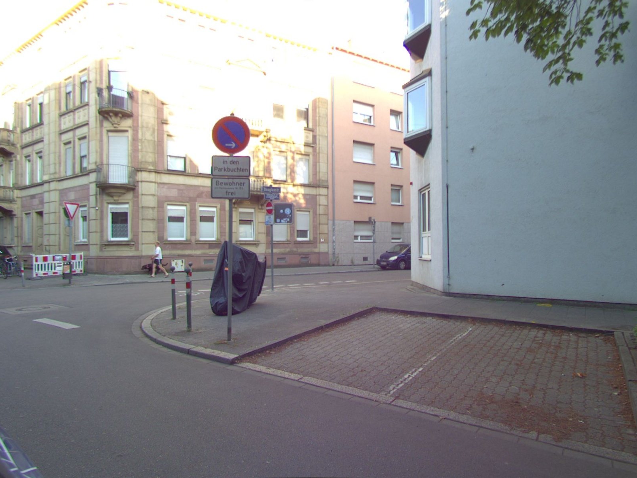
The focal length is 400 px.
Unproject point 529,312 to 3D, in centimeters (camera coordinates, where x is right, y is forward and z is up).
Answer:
(411, 782, -140)

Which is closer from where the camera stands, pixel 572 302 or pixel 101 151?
pixel 572 302

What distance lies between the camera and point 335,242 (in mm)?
26385

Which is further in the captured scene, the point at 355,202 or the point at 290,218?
the point at 355,202

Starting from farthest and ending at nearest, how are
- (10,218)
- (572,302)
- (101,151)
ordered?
(10,218)
(101,151)
(572,302)

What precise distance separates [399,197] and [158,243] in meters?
18.2

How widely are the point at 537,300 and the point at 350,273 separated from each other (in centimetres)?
1426

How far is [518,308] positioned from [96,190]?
764 inches

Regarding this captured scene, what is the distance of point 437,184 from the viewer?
34.6 ft

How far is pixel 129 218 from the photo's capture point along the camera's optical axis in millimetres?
19604

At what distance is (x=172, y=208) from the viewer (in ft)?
68.4

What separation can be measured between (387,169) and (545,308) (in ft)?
71.6

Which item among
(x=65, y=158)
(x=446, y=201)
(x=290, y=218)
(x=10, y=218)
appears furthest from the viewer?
(x=10, y=218)

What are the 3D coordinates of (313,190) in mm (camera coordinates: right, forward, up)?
(-335, 25616, 3022)

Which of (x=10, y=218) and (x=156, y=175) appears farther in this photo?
(x=10, y=218)

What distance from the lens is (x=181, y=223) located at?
2241 cm

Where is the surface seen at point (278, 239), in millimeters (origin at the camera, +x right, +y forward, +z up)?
(-2410, 24326, -53)

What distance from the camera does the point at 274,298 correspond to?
11178 mm

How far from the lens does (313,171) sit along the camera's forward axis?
25.7m

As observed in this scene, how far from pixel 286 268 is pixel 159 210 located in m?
8.05

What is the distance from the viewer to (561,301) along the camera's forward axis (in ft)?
28.4

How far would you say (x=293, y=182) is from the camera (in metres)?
24.8

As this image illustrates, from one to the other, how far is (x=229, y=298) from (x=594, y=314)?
7114 millimetres
